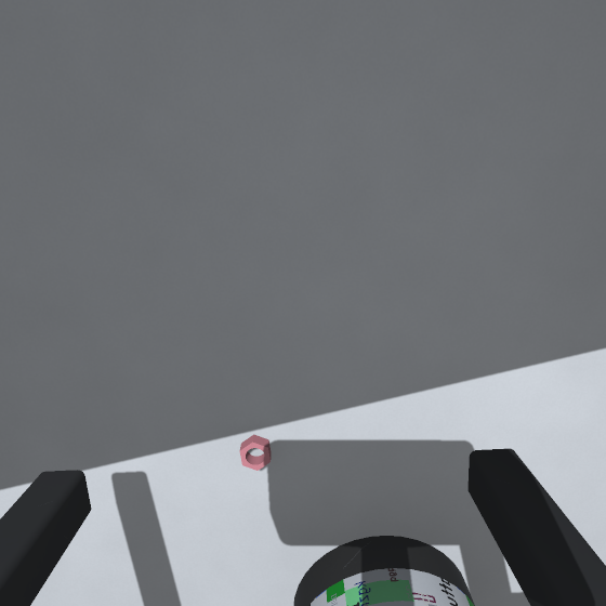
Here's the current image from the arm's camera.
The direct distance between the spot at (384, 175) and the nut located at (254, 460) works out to 102 mm.
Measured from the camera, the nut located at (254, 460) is 161 mm away.
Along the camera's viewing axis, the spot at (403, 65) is 131 mm out.
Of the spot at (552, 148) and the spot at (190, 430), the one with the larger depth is the spot at (190, 430).
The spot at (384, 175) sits 139 mm from the camera.
